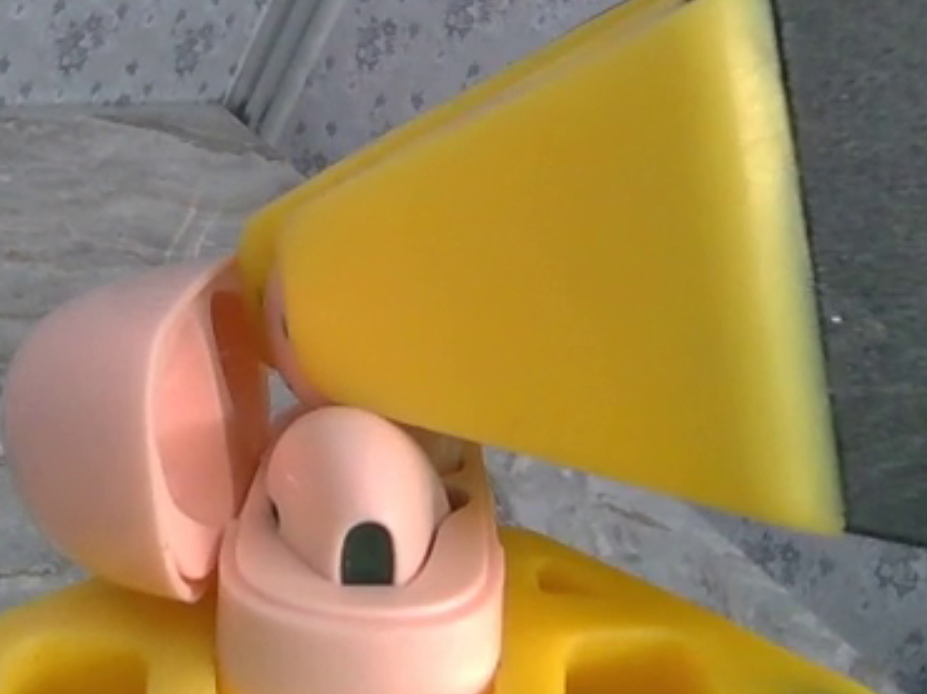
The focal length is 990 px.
Q: The earbud @ (357, 489): how wide? No need to be exact.
A: About 0.01 m across.
Q: How far away does the earbud @ (357, 489) sit from the point where this was shot? No need to be exact.
A: Its depth is about 0.06 m.
